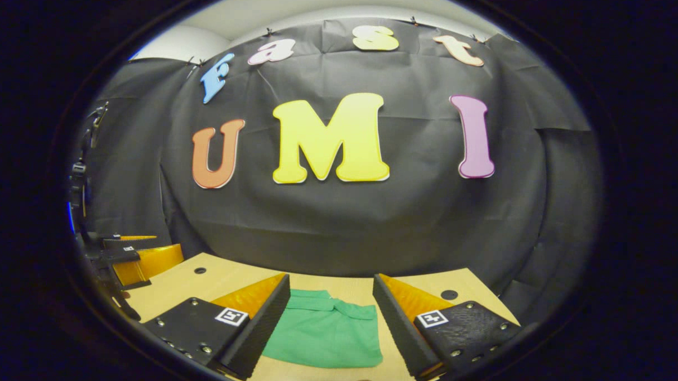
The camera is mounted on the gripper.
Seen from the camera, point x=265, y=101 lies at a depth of 21.3 in.
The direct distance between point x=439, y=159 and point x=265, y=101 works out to 24.4 in.
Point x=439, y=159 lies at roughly 17.7 in from the camera.
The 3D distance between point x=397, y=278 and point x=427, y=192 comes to 12.3 in.
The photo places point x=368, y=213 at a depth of 19.1 in.
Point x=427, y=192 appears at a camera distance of 18.1 in.
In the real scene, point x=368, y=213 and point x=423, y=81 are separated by 21.9 in, point to point.
